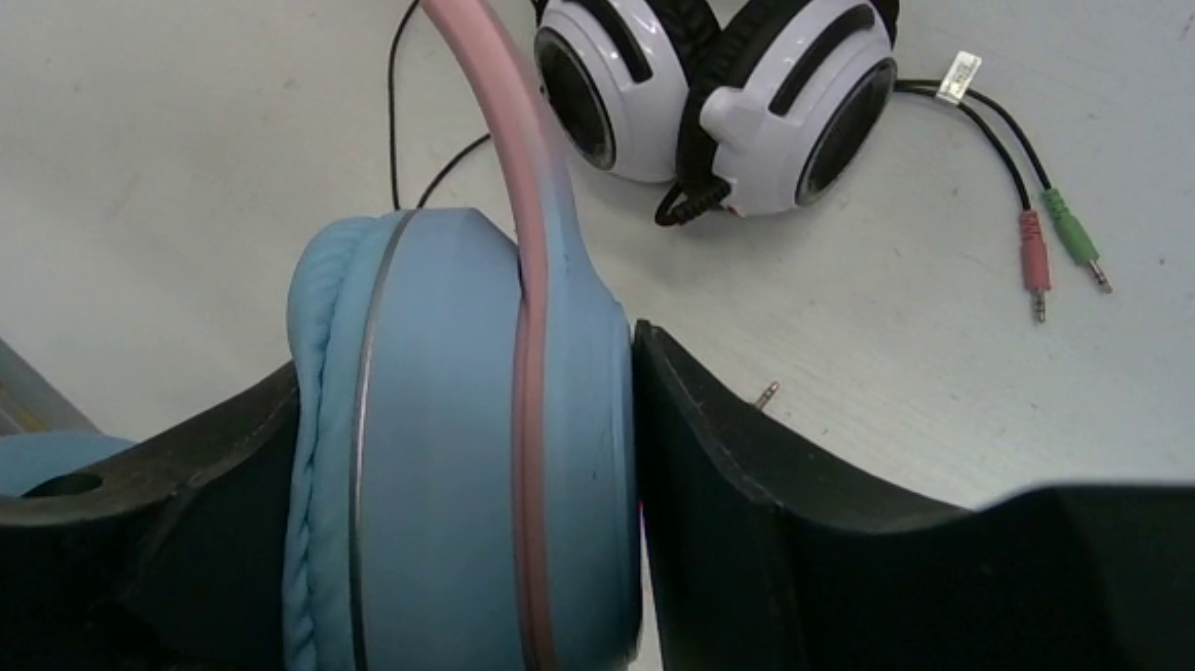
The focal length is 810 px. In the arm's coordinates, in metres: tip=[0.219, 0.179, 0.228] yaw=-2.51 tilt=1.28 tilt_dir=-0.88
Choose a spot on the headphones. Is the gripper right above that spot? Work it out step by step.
Headphones: pixel (750, 113)
Where the gripper would land: (504, 339)
Error right in the image ≈ 0.057 m
Error up in the image ≈ 0.110 m
Image right, in the arm's axes = (cos(yaw), sin(yaw)) = (cos(-2.51), sin(-2.51)) = (-0.807, -0.590)
Image up, in the arm's axes = (-sin(yaw), cos(yaw)) = (0.590, -0.807)
Move = error right × image right + error up × image up = 0.057 × (-0.807, -0.590) + 0.110 × (0.590, -0.807) = (0.019, -0.122) m
Goal = tip + move = (0.219, 0.179) + (0.019, -0.122) = (0.238, 0.057) m
Length of the move = √(0.019² + (-0.122)²) = 0.123 m
Lined up (within 0.02 m)? 0.123 ≥ 0.02, so no
